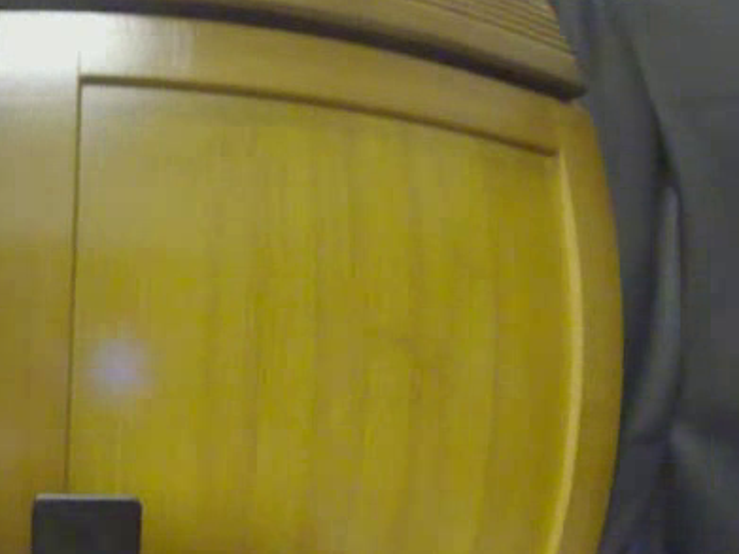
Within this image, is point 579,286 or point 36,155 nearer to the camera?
point 36,155

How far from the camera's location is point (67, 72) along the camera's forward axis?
0.179m

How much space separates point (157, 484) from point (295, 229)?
107mm

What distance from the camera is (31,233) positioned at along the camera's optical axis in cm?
16.2

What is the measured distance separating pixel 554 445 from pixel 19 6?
0.964ft

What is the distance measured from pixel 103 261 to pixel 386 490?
0.446ft

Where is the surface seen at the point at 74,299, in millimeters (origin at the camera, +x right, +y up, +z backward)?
(-88, -7, -166)

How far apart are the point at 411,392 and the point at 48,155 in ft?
0.514

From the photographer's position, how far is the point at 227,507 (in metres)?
0.182

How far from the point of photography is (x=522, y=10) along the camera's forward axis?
12.05 inches

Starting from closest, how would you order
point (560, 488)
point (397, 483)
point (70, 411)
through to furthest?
1. point (70, 411)
2. point (397, 483)
3. point (560, 488)

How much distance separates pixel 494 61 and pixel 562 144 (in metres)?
0.053

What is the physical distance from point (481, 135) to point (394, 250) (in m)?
0.084

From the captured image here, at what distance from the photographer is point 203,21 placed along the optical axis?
217 millimetres

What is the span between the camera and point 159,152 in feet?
0.622

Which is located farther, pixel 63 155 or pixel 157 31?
pixel 157 31

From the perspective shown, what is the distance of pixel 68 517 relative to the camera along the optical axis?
129 millimetres

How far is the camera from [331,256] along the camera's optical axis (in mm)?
214

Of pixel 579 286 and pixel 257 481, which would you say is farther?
pixel 579 286

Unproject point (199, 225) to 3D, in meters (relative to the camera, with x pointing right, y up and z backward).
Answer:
(-0.054, 0.019, -0.192)

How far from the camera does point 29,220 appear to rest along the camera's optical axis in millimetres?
163

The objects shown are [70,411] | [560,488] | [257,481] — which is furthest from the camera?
[560,488]

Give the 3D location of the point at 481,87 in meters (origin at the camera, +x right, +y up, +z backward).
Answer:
(0.060, 0.098, -0.275)
